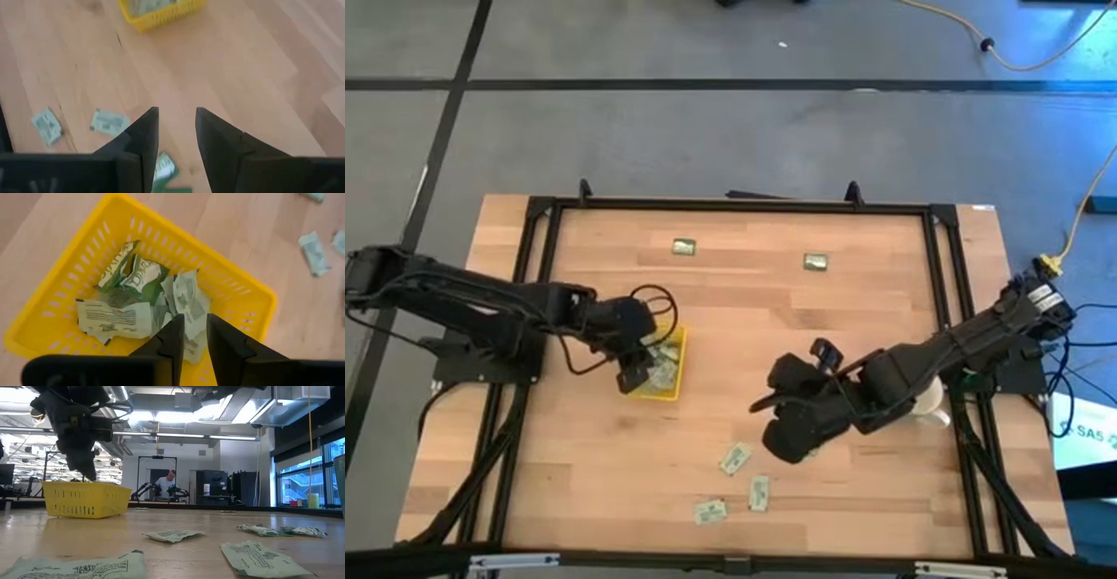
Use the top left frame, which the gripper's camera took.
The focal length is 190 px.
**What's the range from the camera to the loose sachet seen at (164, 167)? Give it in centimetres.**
approximately 28 centimetres

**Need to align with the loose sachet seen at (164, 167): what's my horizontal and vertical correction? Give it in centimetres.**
left: 0 centimetres, down: 15 centimetres

